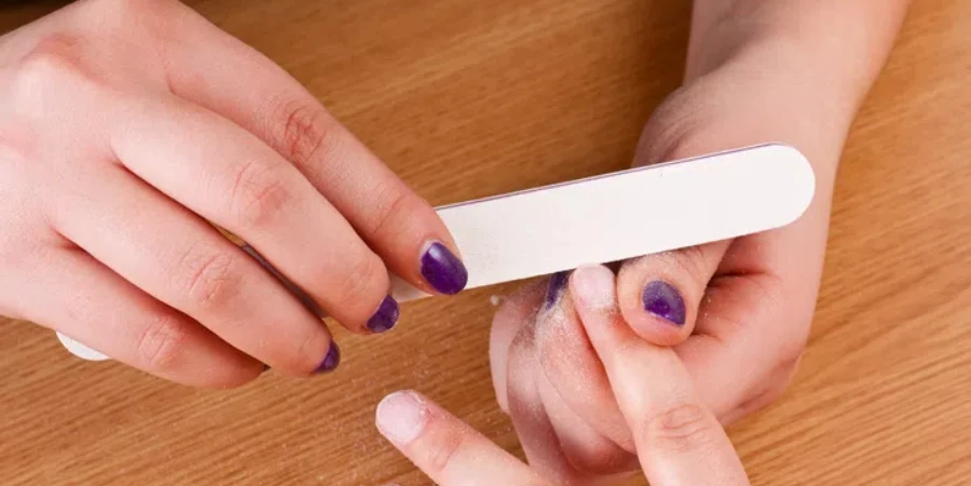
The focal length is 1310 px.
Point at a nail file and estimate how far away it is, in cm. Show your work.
Position in the image: (619, 214)
Edges: (64, 338), (808, 176)
Apparent size = √((808 - 64)² + (338 - 176)²) = 761 px
Physical size ≈ 17.5 cm
Distance from the camera = focal length · physical size / apparent size = 1310 · 17.5 / 761 = 30.1 cm
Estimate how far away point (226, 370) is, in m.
0.303
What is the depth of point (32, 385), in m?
0.345
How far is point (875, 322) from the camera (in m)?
0.340
